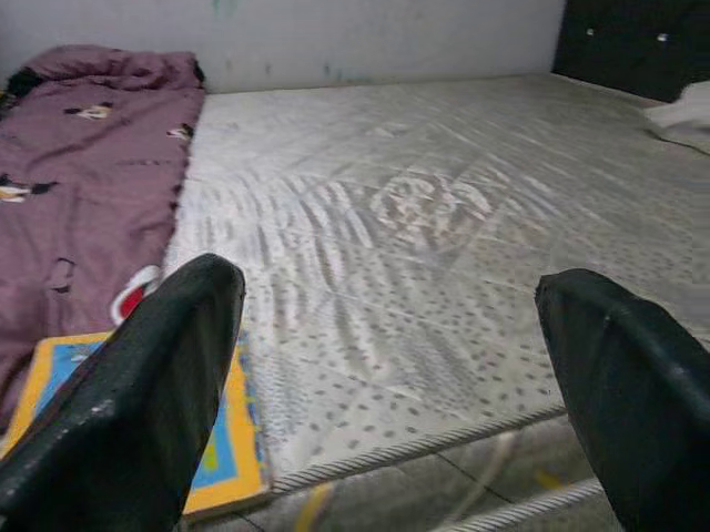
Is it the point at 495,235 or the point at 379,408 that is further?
the point at 495,235

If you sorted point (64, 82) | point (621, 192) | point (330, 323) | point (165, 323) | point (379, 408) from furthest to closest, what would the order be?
point (64, 82), point (621, 192), point (330, 323), point (379, 408), point (165, 323)

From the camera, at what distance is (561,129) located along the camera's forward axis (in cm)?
105.9

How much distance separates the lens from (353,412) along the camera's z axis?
35.8 cm

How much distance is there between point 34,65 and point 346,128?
2.810 feet

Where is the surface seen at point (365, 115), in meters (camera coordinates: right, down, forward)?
(0.029, -0.370, 1.151)

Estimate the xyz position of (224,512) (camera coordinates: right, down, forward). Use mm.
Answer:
(-83, 162, 289)

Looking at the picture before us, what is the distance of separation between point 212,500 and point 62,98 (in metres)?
1.220

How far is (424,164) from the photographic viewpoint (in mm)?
839

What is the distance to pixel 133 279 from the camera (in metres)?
0.478

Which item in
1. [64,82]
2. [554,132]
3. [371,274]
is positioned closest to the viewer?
[371,274]

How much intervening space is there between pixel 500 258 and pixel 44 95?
1.228 metres

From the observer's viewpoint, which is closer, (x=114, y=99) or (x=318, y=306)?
(x=318, y=306)

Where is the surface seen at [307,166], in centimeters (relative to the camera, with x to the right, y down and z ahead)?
(-8.5, -17.3, 83.3)

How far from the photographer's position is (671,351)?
0.215 ft

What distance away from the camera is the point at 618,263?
54.1 centimetres

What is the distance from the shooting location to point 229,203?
0.698m

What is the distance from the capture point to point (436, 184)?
0.756 metres

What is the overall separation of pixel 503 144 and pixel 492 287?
549 millimetres

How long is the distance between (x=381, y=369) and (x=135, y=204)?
1.518 feet

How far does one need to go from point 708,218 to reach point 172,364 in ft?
2.604

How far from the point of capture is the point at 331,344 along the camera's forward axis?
1.399ft

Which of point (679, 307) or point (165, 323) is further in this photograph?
point (679, 307)
